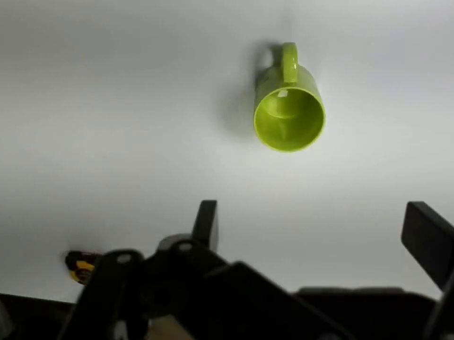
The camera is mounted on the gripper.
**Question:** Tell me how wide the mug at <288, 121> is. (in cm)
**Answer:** 7.5 centimetres

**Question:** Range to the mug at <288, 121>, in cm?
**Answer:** 50.0 centimetres

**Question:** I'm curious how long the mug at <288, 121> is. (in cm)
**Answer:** 14.3 centimetres

